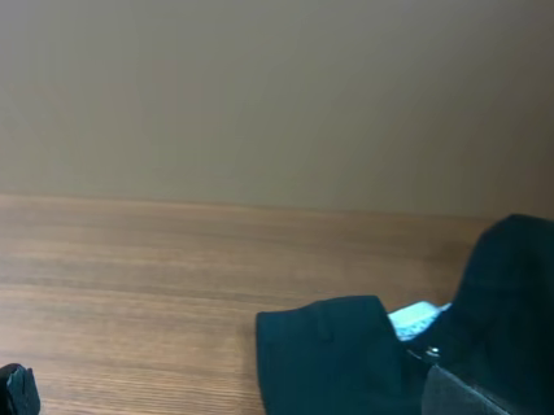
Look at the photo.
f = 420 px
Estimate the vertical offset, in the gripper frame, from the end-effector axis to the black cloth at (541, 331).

13.9 centimeters down

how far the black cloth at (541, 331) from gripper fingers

34.7 centimeters

